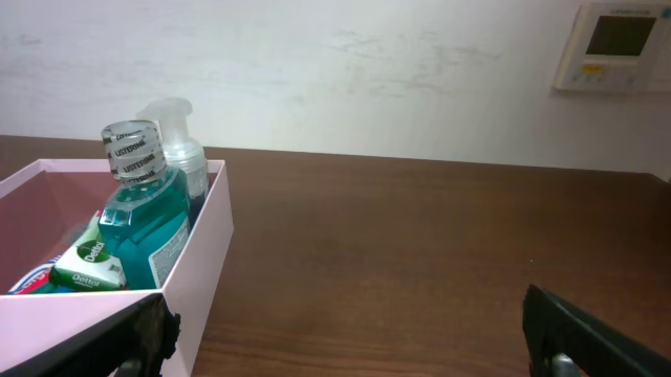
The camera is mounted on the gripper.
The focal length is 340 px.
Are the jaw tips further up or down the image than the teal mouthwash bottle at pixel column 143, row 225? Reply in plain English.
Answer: The jaw tips are further down in the image.
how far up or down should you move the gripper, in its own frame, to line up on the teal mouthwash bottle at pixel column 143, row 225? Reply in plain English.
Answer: The TCP, moving up or down in the gripper frame to center on the teal mouthwash bottle at pixel column 143, row 225, needs to go 1.7 in down.
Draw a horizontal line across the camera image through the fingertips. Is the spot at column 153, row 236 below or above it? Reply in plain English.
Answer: The spot at column 153, row 236 appears above the fingertips in the camera image.
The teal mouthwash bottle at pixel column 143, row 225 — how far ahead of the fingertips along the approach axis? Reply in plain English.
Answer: The along-axis distance from the fingertips to the teal mouthwash bottle at pixel column 143, row 225 works out to 4.6 in.
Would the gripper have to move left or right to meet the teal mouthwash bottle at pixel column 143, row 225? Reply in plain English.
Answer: From the hand's current position, the teal mouthwash bottle at pixel column 143, row 225 is to the left.
